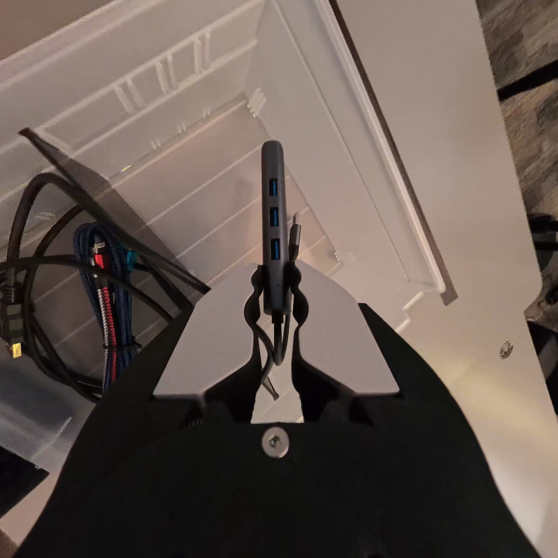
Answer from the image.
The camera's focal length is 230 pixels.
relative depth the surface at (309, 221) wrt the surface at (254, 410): 54 millimeters
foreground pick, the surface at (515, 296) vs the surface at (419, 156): the surface at (419, 156)
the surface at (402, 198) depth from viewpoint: 144 millimeters
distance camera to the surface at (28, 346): 171 millimeters
